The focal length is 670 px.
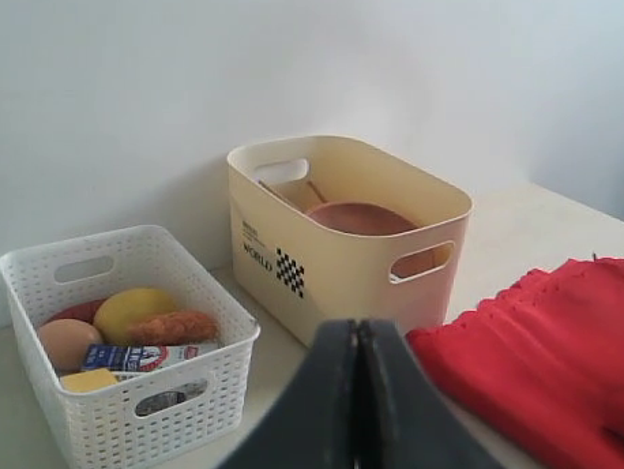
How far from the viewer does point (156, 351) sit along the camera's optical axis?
1.744 ft

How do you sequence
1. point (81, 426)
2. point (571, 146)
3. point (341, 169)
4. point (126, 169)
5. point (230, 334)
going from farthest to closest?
point (571, 146), point (341, 169), point (126, 169), point (230, 334), point (81, 426)

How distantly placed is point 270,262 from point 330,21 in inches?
10.36

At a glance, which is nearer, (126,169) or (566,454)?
(566,454)

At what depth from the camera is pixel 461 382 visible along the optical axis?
1.874 feet

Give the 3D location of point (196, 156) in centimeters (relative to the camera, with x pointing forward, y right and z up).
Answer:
(67.6, -11.5, 7.9)

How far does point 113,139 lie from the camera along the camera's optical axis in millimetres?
620

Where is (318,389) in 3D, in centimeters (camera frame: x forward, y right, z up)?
(9.3, 0.1, -2.1)

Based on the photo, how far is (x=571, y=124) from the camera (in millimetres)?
1038

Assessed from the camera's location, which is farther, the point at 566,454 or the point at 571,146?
the point at 571,146

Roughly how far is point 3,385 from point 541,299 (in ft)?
1.610

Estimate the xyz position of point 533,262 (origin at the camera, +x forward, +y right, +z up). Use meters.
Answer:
(0.817, 0.273, -0.035)

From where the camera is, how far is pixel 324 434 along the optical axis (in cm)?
8.2

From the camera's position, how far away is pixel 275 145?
723 mm

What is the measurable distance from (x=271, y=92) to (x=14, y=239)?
0.277 m

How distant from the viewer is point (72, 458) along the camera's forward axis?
477 millimetres

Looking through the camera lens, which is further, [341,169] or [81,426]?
[341,169]

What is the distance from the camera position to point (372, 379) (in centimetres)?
9.5

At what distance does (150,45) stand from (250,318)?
0.265 m

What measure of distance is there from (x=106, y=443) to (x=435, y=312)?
1.017ft

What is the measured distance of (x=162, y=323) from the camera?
55.1 cm

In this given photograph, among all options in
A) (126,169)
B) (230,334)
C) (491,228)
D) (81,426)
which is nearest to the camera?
(81,426)

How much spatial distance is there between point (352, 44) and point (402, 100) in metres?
0.113
